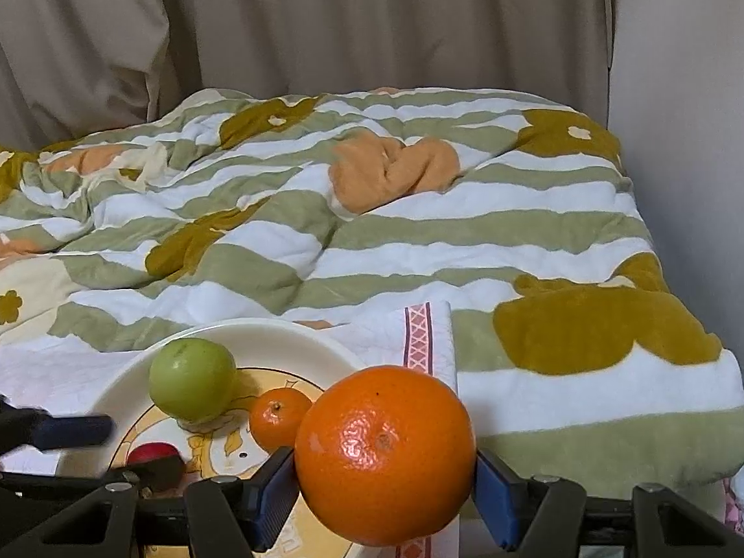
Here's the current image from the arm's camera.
To approach the orange near (387, 441) from the side away from the green apple near (192, 374), do I come in from the right or left, in the camera view?
right
A bar sliding in from the left side of the image would reach which one last, the green apple near (192, 374) or the orange near (387, 441)?
the orange
If the only one of the green apple near (192, 374) and the orange near (387, 441) left unmoved is the one nearest the lens, is the orange near (387, 441) left unmoved?
yes
If the arm drove the camera straight at either of the green apple near (192, 374) or the orange near (387, 441) at the same speed, which would leave less time to stop before impact?
the orange
